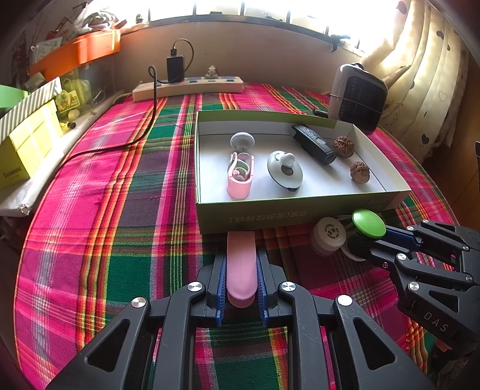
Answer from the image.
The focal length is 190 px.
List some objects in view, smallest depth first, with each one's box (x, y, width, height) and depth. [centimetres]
green cardboard box: [195, 110, 215, 124]; 18.0 cm
black remote control: [292, 124, 45, 41]; 20.2 cm
portable fan heater: [328, 63, 60, 72]; 24.3 cm
black power adapter: [166, 48, 18, 35]; 31.0 cm
white power strip: [132, 76, 112, 26]; 34.2 cm

